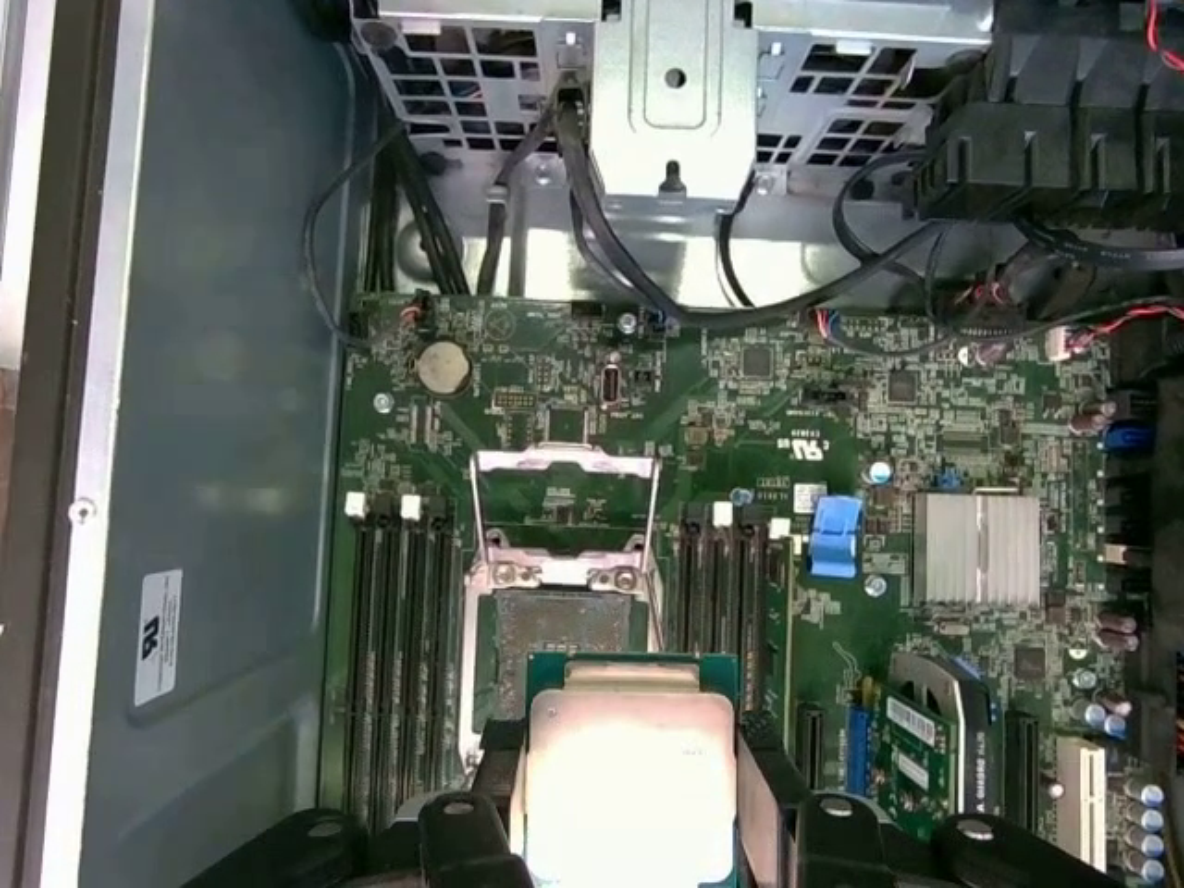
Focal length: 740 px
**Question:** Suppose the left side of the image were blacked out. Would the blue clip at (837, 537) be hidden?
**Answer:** no

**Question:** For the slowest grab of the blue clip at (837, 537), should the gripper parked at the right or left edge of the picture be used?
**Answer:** left

